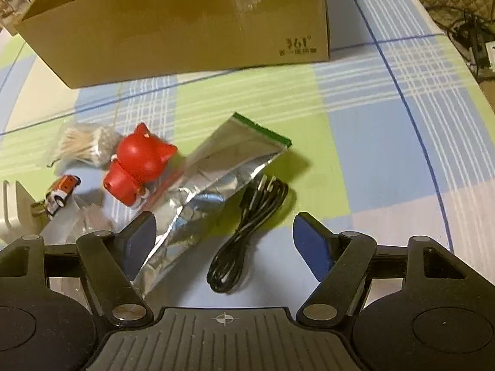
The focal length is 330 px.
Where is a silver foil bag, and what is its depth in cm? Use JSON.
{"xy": [187, 203], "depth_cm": 20.4}
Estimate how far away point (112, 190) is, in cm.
26.4
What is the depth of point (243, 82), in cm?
32.3
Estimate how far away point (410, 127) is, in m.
0.245
